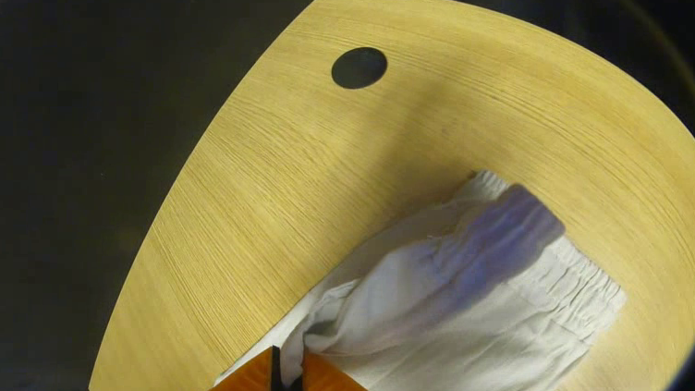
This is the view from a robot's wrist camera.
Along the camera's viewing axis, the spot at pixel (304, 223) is 23.0 centimeters out.
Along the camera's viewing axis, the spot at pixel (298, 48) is 29.3 centimeters out.
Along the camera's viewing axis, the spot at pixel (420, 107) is 21.7 centimeters out.
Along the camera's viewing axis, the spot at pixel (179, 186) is 31.3 centimeters out.
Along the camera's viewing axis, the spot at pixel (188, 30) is 23.7 centimeters out.
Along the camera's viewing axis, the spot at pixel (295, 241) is 22.8 centimeters out.
